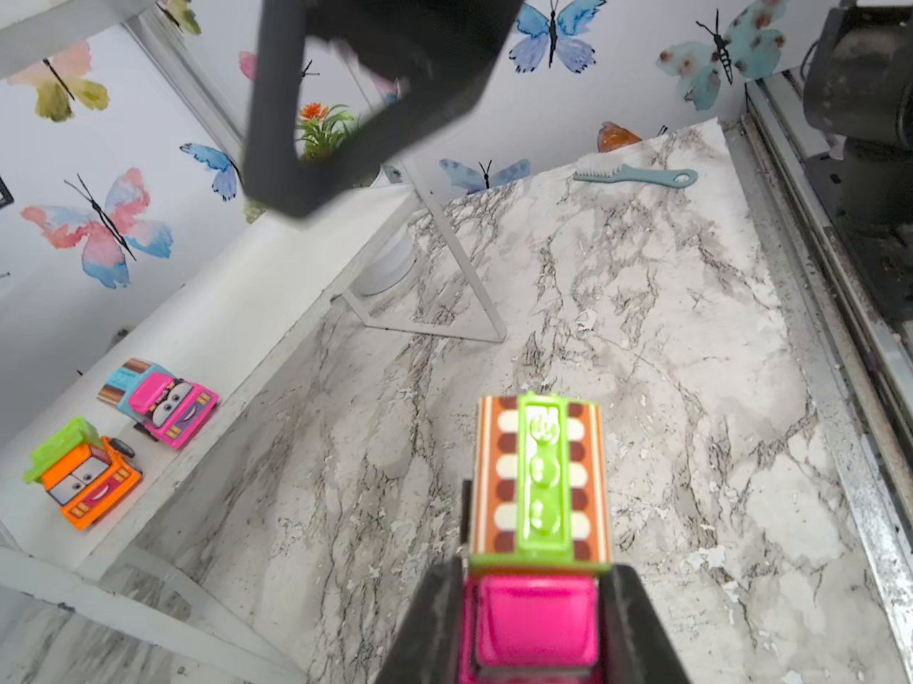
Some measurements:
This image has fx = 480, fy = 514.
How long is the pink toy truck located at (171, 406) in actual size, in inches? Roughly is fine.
Roughly 2 in.

